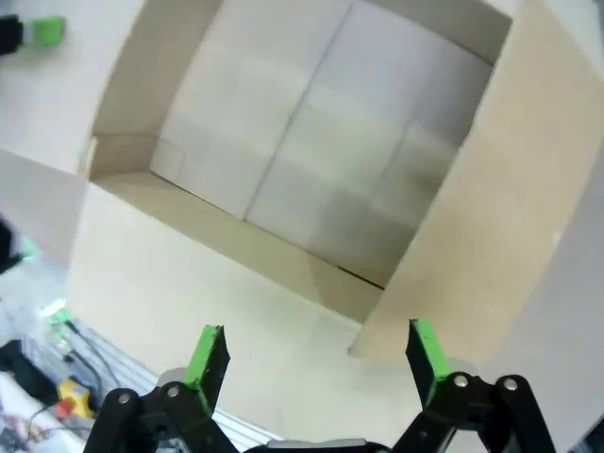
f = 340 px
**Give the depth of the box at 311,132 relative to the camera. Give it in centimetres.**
The camera is 30.0 centimetres from the box at 311,132.

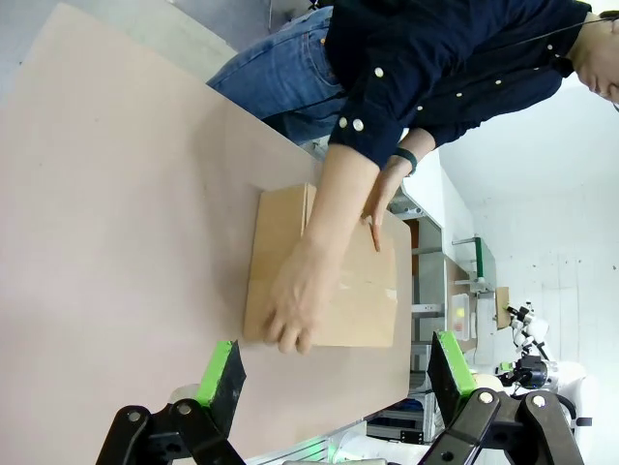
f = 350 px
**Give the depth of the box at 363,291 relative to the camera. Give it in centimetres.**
The camera is 65.5 centimetres from the box at 363,291.

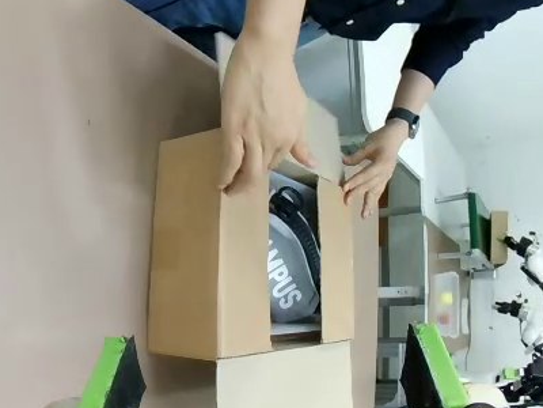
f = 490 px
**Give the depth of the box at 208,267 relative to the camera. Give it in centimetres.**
The camera is 50.2 centimetres from the box at 208,267.

